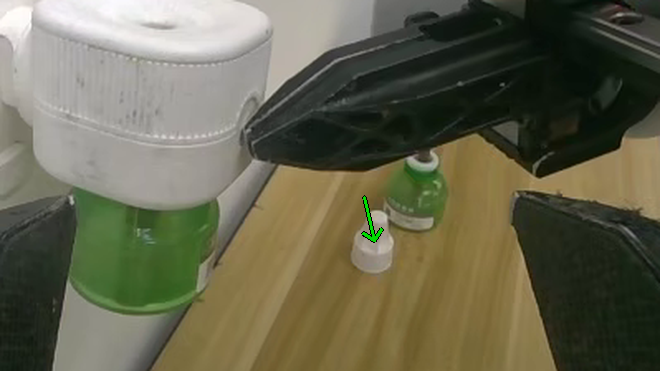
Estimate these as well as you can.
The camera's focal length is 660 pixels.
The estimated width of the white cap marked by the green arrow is 0.03 metres.
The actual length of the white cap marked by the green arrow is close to 0.04 metres.
